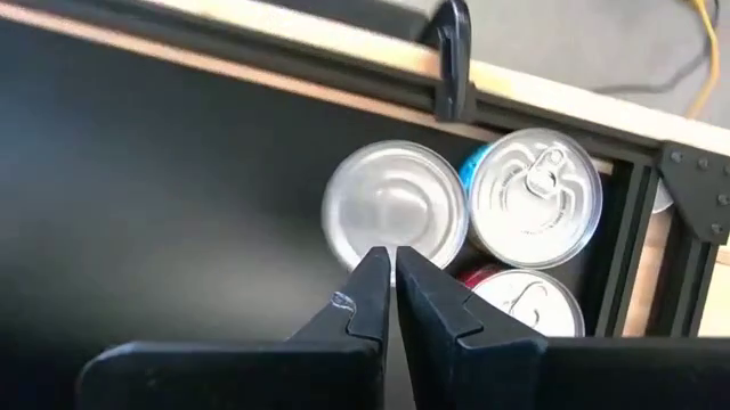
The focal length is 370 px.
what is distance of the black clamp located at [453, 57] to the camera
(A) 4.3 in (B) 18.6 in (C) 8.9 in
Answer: C
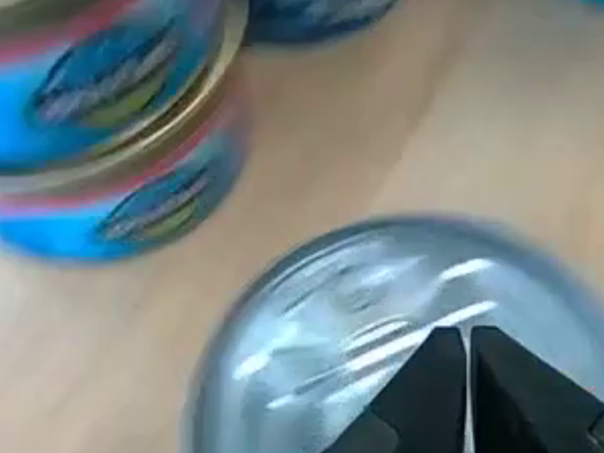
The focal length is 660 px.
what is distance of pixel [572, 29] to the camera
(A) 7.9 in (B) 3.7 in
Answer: A
